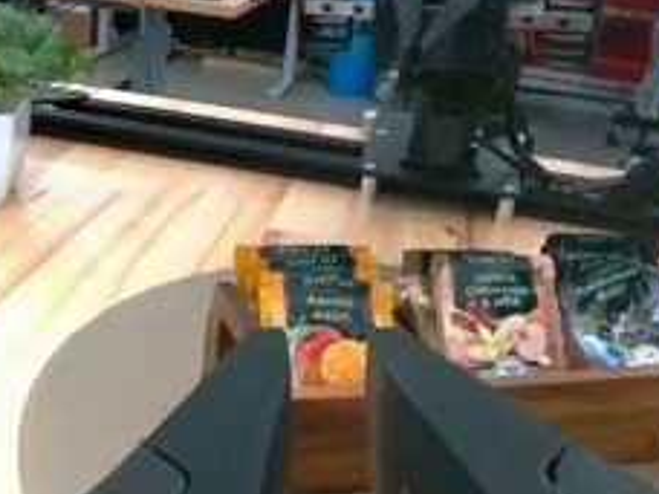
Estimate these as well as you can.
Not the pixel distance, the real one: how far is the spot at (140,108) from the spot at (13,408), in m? 0.460 metres.
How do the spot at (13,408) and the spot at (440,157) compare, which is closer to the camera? The spot at (13,408).
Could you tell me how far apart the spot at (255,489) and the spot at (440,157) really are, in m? 0.687 metres.
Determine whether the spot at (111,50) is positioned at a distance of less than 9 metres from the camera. Yes.
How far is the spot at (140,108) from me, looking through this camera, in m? 0.825 metres.
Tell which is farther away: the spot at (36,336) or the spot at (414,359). The spot at (36,336).
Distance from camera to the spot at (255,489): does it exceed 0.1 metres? No.
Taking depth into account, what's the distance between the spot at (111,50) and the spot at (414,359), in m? 3.863 metres.
